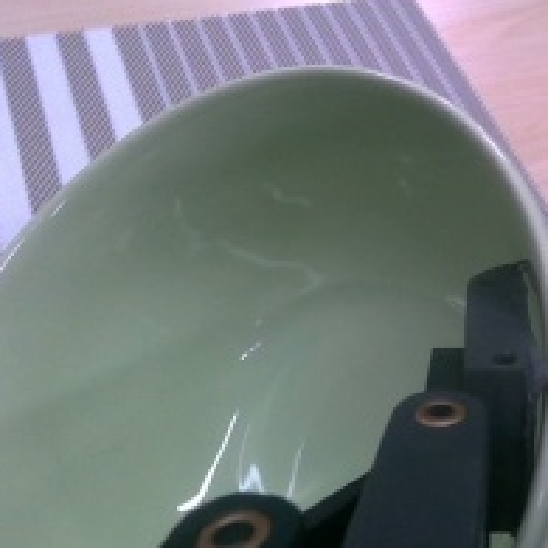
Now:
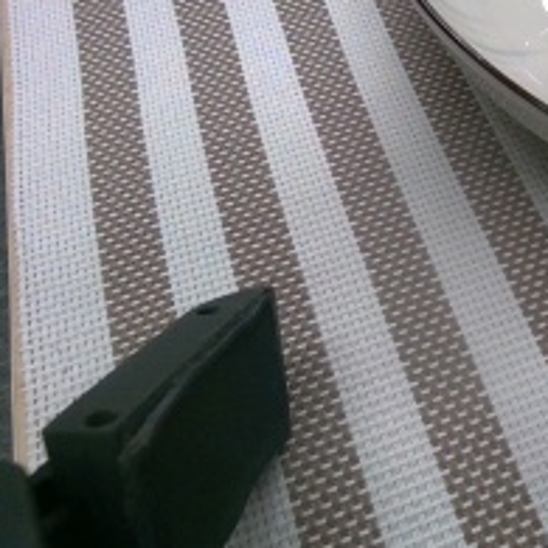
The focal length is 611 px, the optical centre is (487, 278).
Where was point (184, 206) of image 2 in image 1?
out of view
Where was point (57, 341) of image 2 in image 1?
out of view
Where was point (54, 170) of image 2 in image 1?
out of view
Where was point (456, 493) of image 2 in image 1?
out of view
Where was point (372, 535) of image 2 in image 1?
out of view
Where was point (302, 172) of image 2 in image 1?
out of view
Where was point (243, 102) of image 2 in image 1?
out of view
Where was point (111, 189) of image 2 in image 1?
out of view
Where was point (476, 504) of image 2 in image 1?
out of view
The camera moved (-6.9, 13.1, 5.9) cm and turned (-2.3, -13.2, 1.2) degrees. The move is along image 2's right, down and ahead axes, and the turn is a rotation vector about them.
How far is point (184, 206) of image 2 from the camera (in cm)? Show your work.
Match in image 1: out of view, so can't triangulate
Depth ≈ 11.9 cm
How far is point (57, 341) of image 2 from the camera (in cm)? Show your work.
Match in image 1: out of view, so can't triangulate
Depth ≈ 10.6 cm
